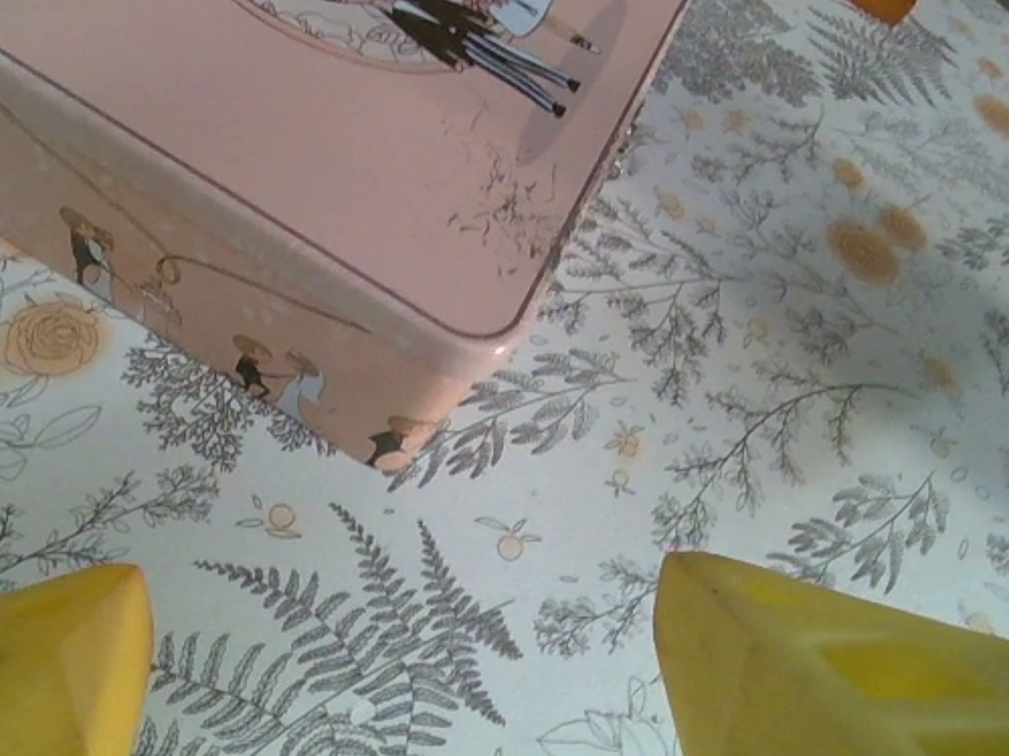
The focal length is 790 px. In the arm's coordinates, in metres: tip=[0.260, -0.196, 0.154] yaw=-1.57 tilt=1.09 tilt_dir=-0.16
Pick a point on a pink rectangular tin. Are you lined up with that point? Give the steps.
Pink rectangular tin: pixel (342, 87)
Spot straight below the gripper: (250, 742)
Offset right in the picture ≈ -0.001 m
Offset up in the picture ≈ 0.148 m
Picture right, in the arm's axes = (cos(yaw), sin(yaw)) = (cos(-1.57), sin(-1.57)) = (0.001, -1.000)
Picture up, in the arm's axes = (-sin(yaw), cos(yaw)) = (1.000, 0.001)
Move = offset right × picture right + offset up × picture up = -0.001 × (0.001, -1.000) + 0.148 × (1.000, 0.001) = (0.148, 0.001) m
Target = tip + move = (0.260, -0.196) + (0.148, 0.001) = (0.408, -0.195) m
Distance to move = √(0.148² + 0.001²) = 0.148 m
Lined up (within 0.02 m)? 0.148 ≥ 0.02, so no
